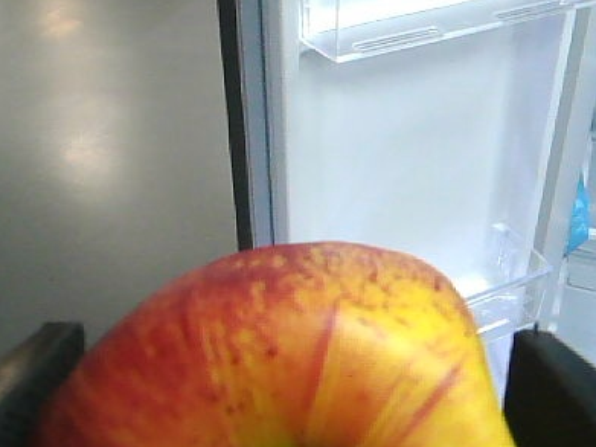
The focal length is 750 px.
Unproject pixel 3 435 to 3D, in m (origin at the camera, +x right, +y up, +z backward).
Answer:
(-0.033, -0.024, -0.087)

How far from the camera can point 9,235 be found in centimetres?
224.9

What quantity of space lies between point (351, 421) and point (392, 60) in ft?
2.070

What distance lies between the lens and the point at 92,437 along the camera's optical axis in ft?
0.291

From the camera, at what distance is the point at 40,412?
0.096 m

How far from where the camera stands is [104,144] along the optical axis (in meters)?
2.682

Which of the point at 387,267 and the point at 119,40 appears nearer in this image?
the point at 387,267

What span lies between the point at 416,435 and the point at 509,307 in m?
0.834

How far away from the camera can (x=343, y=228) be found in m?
0.768

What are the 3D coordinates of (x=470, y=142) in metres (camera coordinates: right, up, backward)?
(0.182, 0.086, -0.795)

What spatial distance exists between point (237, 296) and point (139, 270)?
6.719ft

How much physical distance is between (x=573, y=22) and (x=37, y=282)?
169.9cm

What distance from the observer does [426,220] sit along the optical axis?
82.4 cm

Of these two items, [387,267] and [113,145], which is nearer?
[387,267]

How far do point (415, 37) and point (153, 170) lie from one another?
2011 millimetres

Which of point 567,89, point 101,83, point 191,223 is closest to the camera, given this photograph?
point 567,89

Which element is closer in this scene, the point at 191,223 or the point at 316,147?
the point at 316,147

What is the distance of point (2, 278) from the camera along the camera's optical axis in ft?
6.861

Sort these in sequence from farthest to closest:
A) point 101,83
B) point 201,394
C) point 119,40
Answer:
1. point 119,40
2. point 101,83
3. point 201,394

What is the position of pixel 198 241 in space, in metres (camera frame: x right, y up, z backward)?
(-0.289, -0.053, -2.192)

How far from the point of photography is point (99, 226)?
2.276 metres

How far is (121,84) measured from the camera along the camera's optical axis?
309.1cm

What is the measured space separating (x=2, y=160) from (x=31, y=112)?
0.365 m
